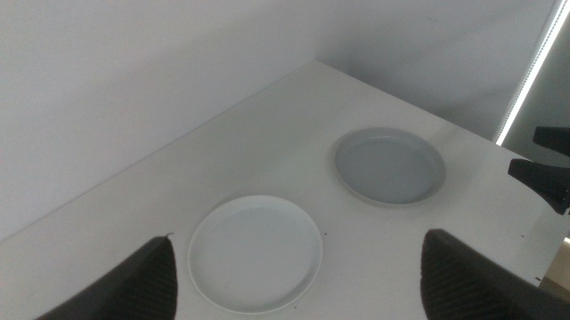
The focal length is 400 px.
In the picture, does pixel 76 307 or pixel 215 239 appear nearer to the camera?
pixel 76 307

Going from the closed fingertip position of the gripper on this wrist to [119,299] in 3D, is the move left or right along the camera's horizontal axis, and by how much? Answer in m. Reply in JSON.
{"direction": "left", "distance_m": 0.038}

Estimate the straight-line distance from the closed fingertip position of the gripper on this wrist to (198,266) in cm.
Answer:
49.4

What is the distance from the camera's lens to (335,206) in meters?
0.651

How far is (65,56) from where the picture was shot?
0.538m

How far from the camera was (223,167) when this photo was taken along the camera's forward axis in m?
0.729

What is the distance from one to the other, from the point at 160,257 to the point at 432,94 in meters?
0.938

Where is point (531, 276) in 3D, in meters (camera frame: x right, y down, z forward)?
(0.341, 0.161, 0.561)

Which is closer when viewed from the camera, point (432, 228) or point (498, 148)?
point (432, 228)

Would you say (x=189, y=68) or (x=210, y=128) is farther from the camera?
(x=210, y=128)

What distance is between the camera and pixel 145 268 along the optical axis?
98mm

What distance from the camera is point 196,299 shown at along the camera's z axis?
546 mm

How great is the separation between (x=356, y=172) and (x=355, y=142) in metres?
0.070

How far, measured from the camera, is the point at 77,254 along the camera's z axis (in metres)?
0.603

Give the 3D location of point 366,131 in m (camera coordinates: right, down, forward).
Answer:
(0.152, -0.054, 0.748)

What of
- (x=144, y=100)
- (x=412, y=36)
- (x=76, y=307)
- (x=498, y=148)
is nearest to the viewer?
(x=76, y=307)

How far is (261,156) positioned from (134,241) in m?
0.259

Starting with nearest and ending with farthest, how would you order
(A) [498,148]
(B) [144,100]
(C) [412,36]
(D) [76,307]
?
(D) [76,307]
(B) [144,100]
(A) [498,148]
(C) [412,36]

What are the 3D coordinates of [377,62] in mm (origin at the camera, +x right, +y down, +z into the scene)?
(230, -244, 1007)

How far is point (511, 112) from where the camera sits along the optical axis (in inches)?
33.27

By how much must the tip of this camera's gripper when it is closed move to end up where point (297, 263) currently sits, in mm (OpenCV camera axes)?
(15, 118, 462)

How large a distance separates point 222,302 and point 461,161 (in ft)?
1.559

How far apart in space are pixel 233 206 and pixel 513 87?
0.600 m

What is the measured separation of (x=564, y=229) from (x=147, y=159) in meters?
0.698

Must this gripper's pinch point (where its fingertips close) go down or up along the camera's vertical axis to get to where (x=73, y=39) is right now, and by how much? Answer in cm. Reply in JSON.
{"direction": "up", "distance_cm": 19.1}

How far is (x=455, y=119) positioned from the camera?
938mm

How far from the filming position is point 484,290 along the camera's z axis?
0.279ft
